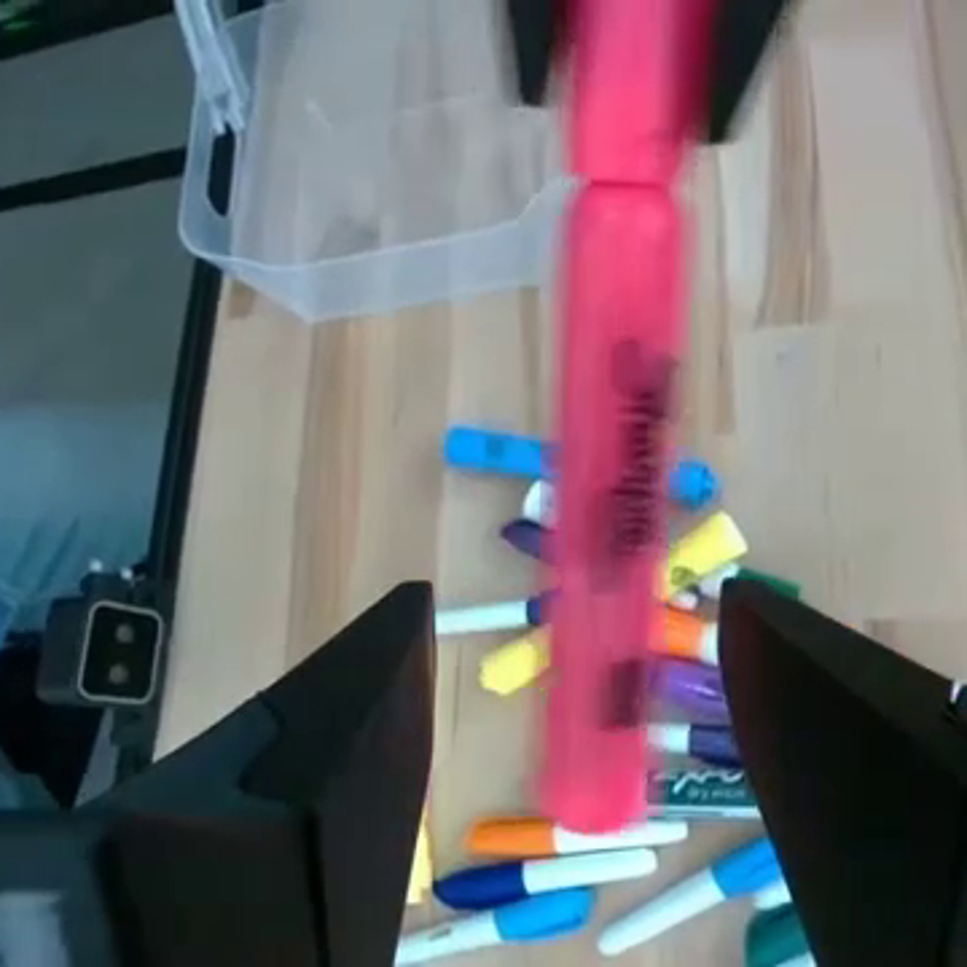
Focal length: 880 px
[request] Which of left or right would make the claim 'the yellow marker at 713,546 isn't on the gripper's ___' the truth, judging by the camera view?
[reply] left
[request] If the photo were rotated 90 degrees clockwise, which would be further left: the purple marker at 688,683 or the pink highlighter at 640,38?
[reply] the purple marker
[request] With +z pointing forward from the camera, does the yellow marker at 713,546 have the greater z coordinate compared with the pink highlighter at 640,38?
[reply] yes
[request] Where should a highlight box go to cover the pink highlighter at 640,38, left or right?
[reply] right
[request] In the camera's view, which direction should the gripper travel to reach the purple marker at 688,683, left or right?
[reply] right
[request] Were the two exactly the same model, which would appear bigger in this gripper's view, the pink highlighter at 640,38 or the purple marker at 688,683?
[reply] the pink highlighter
